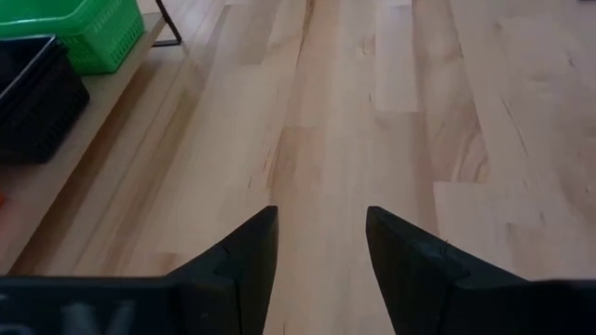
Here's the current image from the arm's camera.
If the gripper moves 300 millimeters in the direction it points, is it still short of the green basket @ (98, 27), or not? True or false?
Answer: False
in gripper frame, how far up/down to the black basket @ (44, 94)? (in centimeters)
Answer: 3.0 centimeters up
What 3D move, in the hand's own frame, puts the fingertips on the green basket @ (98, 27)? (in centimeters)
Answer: 22.6 centimeters to the left, 9.1 centimeters up and 25.3 centimeters forward
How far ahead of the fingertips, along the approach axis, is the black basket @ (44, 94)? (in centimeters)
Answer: Around 17.1 centimeters
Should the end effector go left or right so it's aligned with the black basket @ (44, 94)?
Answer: Left
